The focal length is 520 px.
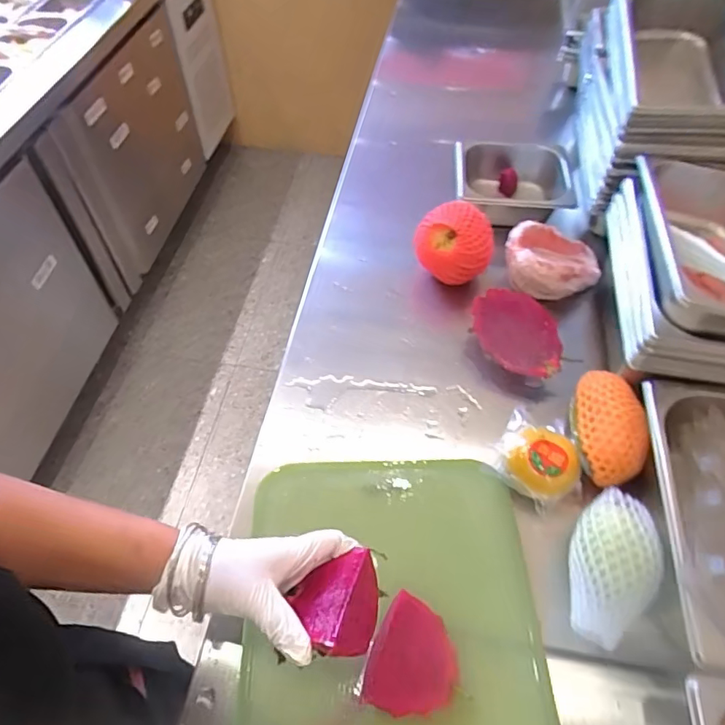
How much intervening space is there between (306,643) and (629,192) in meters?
0.57

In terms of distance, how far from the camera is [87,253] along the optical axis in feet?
4.20

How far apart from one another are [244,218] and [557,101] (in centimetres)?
120.9

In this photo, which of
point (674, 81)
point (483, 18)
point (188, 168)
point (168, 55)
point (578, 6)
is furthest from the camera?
point (188, 168)

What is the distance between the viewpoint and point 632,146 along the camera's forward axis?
59.4cm

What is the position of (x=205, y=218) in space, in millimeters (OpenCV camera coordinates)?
(-563, -516, 1870)

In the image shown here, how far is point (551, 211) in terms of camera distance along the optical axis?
0.73m

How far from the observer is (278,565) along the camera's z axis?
39.3 cm

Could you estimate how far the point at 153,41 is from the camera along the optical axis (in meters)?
1.31

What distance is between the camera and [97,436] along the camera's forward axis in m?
1.48

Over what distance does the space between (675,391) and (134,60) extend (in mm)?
1397

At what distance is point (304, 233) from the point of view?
1.76 meters

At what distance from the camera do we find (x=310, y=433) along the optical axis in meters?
0.60

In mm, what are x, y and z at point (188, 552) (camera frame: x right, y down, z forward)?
(-129, 140, 386)

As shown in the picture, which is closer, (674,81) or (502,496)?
(502,496)

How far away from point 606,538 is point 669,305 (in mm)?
225

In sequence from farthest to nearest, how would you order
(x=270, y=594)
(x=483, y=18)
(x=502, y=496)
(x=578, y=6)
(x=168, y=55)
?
(x=168, y=55), (x=483, y=18), (x=578, y=6), (x=502, y=496), (x=270, y=594)

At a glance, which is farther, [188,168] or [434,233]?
[188,168]

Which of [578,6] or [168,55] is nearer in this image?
[578,6]

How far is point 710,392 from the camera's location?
502 mm

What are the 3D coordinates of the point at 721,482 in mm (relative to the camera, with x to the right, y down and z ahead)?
(305, 102, 443)

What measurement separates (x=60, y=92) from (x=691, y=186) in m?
1.25

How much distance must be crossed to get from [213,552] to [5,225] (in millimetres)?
1156
